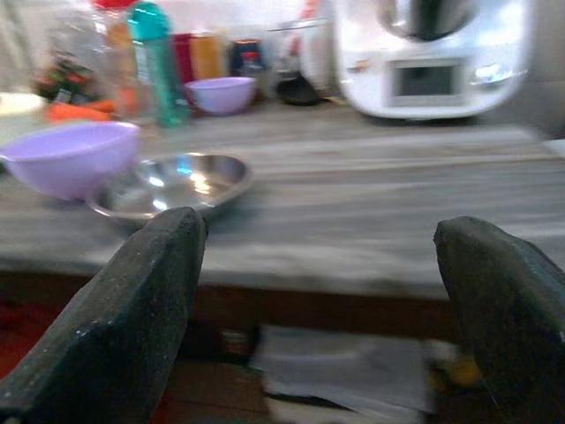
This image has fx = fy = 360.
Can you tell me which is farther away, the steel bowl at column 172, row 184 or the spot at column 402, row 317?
The steel bowl at column 172, row 184 is farther.
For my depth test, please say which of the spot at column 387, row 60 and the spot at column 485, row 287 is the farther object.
I think the spot at column 387, row 60.
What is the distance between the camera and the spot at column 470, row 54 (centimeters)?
The camera is 53.9 cm from the spot at column 470, row 54.
